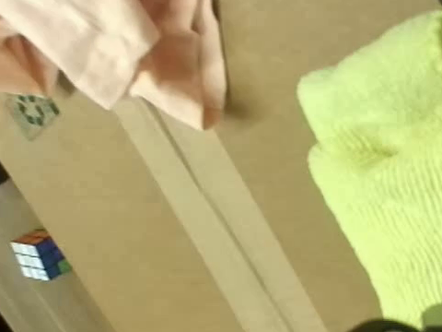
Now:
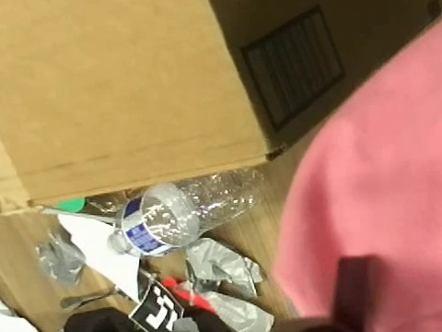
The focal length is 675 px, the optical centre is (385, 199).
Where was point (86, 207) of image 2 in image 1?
out of view
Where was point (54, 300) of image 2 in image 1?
out of view
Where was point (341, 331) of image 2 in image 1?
on the gripper
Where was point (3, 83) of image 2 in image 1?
[327, 275]
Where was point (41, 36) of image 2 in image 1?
hidden
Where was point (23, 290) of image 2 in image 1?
out of view
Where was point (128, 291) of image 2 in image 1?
out of view
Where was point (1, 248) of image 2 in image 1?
out of view
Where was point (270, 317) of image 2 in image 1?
out of view
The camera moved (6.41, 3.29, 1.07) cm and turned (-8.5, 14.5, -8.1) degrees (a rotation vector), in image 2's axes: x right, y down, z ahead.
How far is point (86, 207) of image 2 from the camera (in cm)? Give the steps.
Match in image 1: out of view, so can't triangulate
Depth by eye ≈ 73.0 cm
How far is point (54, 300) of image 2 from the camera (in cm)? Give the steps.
Match in image 1: out of view, so can't triangulate
Depth by eye ≈ 86.9 cm
